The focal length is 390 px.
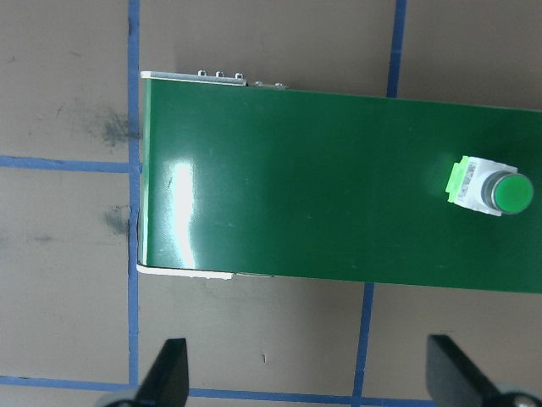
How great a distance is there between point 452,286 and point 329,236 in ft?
0.36

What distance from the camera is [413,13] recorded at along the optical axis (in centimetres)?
35.9

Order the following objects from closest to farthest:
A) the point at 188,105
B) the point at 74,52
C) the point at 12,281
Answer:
the point at 188,105 < the point at 74,52 < the point at 12,281

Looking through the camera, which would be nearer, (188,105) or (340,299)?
(188,105)

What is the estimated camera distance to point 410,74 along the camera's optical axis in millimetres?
368

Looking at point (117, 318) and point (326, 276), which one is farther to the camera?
point (117, 318)

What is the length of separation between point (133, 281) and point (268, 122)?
0.22m

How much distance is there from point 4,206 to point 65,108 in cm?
11.7

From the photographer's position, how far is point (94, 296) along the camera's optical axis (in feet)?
1.32

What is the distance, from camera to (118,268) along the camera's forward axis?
398 mm

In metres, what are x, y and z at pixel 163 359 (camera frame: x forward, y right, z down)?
(0.127, -0.036, 0.051)

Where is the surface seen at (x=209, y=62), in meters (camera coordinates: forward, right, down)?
(0.365, -0.062, -0.129)

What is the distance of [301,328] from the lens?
16.14 inches

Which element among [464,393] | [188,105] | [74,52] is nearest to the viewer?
[464,393]

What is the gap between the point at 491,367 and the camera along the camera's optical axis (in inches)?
16.48

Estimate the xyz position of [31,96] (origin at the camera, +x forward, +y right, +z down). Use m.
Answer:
(0.370, -0.232, -0.099)

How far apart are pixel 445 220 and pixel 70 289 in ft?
1.20

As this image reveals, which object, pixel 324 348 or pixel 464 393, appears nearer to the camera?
pixel 464 393

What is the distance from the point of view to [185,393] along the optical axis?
0.463 feet

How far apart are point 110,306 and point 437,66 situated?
0.40 m

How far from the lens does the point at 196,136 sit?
0.31 meters

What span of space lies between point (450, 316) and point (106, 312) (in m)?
0.36

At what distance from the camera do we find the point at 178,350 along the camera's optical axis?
0.13 metres
